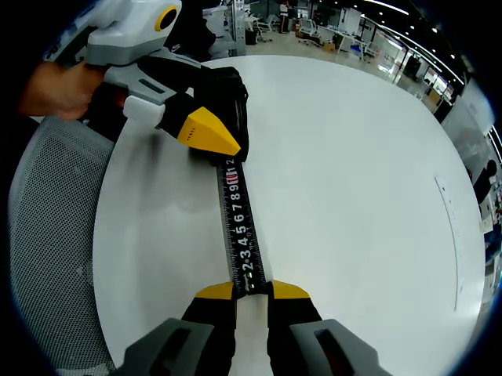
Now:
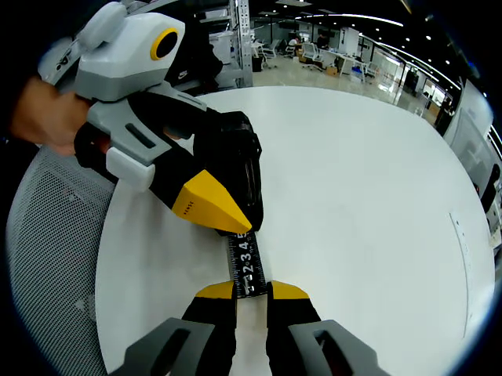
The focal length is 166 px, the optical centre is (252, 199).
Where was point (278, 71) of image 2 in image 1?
[272, 45]
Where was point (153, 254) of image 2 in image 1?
[151, 193]
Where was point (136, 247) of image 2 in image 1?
[135, 191]
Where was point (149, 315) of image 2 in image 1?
[144, 252]
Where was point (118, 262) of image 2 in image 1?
[117, 207]
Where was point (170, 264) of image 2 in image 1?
[167, 199]
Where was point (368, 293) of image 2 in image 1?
[352, 227]
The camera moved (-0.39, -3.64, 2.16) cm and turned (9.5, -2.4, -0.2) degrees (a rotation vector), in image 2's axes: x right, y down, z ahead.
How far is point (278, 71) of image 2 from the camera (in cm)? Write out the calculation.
In image 1: (272, 45)
Lens distortion: too large to triangulate
Estimated depth ≈ 283.0 cm
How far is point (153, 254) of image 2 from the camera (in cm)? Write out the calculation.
In image 1: (151, 193)
Lens distortion: too large to triangulate
Estimated depth ≈ 14.1 cm
